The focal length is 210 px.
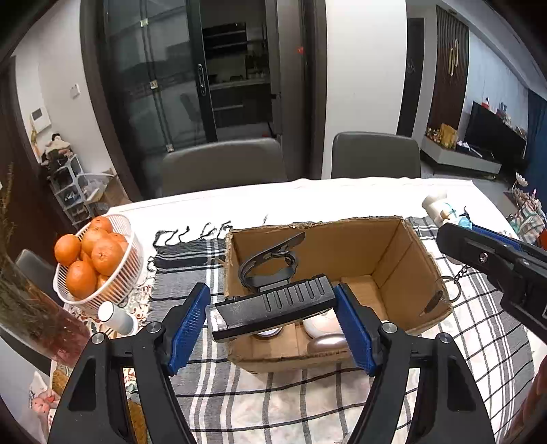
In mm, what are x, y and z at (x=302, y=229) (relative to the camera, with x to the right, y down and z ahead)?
(37, -3, 247)

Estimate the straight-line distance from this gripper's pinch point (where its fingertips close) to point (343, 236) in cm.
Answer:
16.5

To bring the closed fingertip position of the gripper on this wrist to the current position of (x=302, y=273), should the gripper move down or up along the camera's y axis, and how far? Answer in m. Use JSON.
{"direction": "down", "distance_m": 0.028}

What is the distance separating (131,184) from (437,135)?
3319 mm

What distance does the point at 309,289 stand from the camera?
0.11 m

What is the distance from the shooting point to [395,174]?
0.62 meters

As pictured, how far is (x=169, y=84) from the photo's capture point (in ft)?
3.28

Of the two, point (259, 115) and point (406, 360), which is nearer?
point (406, 360)

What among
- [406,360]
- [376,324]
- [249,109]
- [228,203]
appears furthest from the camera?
[249,109]

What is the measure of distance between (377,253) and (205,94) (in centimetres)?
134.0

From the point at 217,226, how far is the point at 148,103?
127.3 cm

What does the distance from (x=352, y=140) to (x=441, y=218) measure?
585mm

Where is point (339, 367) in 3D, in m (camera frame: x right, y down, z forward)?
(0.101, 0.200, 0.252)

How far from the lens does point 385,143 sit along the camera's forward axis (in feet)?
1.95

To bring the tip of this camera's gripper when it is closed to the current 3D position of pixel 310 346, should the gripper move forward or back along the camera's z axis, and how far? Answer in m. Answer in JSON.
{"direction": "forward", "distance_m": 0.110}

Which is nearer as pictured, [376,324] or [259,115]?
[376,324]

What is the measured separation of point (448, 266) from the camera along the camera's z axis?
34.4 cm

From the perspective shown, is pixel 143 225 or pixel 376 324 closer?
pixel 376 324

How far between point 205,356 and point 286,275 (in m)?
0.25

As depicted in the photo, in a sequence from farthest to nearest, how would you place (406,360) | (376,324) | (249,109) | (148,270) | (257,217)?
(249,109) > (257,217) > (148,270) > (376,324) > (406,360)

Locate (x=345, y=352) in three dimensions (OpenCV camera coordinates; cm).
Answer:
(6.2, 10.0, 14.7)

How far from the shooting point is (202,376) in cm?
25.0

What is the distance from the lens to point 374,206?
1.616 ft

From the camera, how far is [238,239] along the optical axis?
250 millimetres

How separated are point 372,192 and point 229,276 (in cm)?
48.7

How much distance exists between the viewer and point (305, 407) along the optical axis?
0.21 metres

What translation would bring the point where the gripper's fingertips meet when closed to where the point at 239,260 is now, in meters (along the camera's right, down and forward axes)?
(-0.041, 0.002, 0.144)
